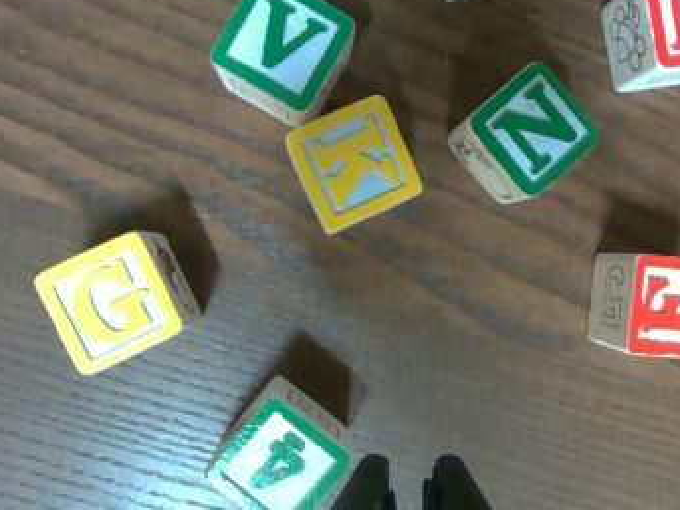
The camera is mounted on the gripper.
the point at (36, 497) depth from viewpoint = 0.207 m
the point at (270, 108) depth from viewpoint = 0.195 m
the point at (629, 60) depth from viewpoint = 0.199 m
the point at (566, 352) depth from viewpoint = 0.212 m
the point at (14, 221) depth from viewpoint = 0.207 m
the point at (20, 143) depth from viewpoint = 0.207 m
